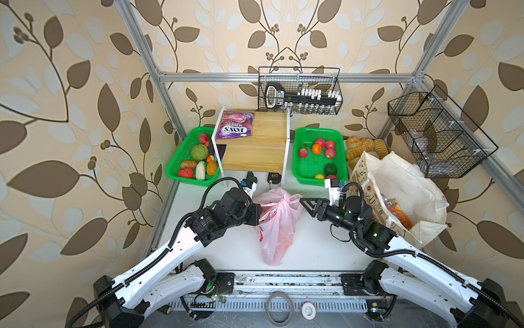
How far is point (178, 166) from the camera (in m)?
1.05
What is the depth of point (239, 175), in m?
1.07
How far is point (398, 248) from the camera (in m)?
0.52
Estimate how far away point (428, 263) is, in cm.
47.7
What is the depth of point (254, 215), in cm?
63.3
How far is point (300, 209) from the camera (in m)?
0.75
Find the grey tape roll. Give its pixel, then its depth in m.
(283, 293), 0.745 m
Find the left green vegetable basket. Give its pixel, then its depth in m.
(195, 162), 1.067 m
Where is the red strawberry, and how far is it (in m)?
(184, 172), 0.997 m
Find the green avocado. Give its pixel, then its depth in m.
(329, 169), 1.028 m
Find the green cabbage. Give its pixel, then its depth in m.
(199, 152), 1.058 m
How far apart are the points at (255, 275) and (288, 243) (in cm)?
17.6
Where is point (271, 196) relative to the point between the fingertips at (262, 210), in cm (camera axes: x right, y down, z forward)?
3.2, -4.4, 4.2
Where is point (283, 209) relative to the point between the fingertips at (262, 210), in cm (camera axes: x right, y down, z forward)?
7.5, -1.2, -4.2
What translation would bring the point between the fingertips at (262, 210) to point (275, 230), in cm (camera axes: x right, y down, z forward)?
4.6, 6.1, -4.3
